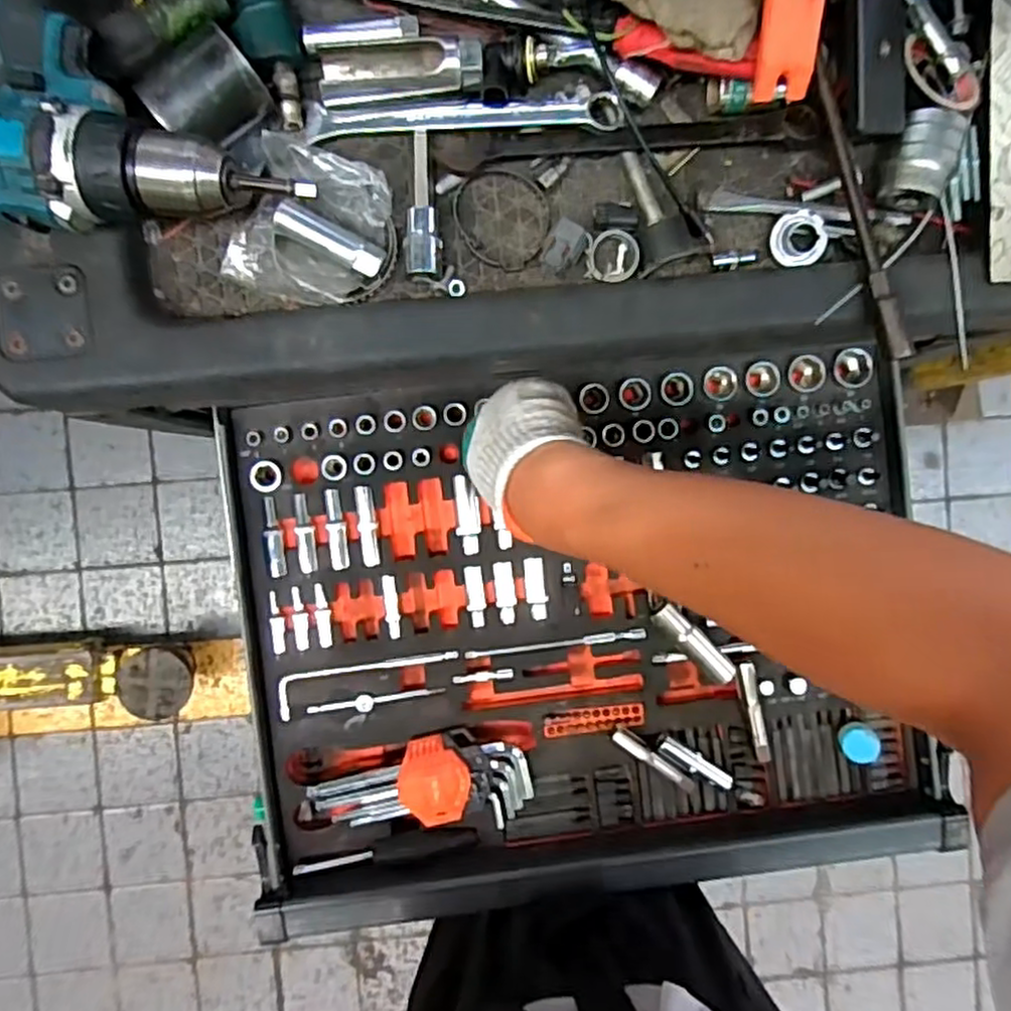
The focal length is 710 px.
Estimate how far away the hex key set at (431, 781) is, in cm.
57.3
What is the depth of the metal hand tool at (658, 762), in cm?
57.9
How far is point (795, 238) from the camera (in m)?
0.42
